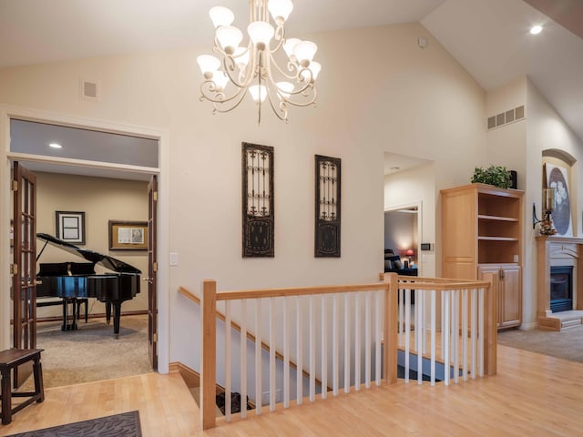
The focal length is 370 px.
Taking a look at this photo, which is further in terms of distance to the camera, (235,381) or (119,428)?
(235,381)

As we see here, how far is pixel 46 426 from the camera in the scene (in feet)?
8.32

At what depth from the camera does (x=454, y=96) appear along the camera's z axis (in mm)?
5938

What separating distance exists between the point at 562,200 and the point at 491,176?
219 cm

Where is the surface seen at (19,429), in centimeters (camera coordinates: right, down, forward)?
(-185, 144, 249)

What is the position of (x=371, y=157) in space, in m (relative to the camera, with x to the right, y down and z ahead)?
(1.10, -0.84, 5.05)

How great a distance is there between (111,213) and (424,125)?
5850mm

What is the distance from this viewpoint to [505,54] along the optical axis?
559cm

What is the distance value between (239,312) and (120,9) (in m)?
3.09

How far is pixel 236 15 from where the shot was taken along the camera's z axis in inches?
146

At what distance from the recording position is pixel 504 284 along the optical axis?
5.41 meters

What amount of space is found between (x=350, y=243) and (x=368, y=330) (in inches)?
72.9

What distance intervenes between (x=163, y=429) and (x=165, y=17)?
11.1ft

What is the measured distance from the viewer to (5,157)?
313 cm

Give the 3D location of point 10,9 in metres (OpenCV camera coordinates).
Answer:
(-2.00, -1.49, 2.60)

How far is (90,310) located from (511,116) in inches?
317

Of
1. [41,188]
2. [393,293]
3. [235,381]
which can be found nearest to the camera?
[393,293]

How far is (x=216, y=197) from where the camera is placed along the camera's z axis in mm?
3975

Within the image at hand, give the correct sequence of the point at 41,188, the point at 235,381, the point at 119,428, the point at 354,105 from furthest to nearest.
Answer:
the point at 41,188 → the point at 354,105 → the point at 235,381 → the point at 119,428

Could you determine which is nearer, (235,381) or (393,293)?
(393,293)

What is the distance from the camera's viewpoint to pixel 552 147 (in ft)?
20.1

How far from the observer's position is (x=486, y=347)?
351 cm

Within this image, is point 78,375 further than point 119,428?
Yes
